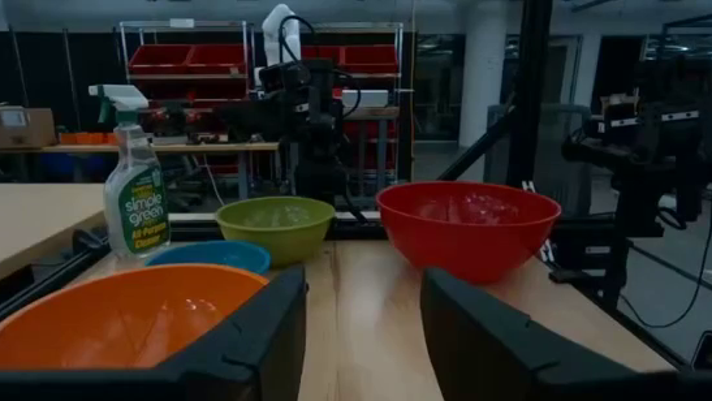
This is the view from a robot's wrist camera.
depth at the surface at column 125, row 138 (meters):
0.65
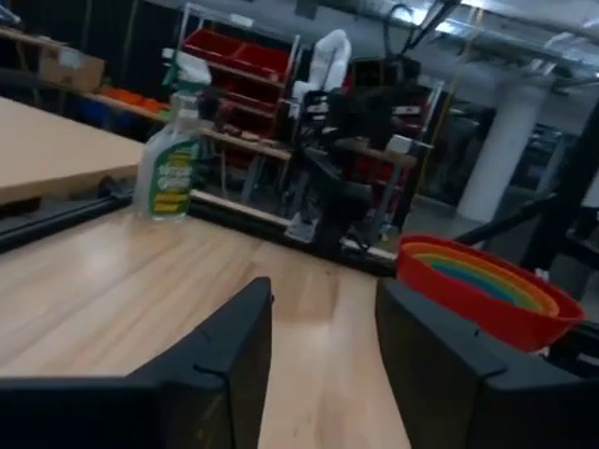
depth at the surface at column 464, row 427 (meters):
0.06
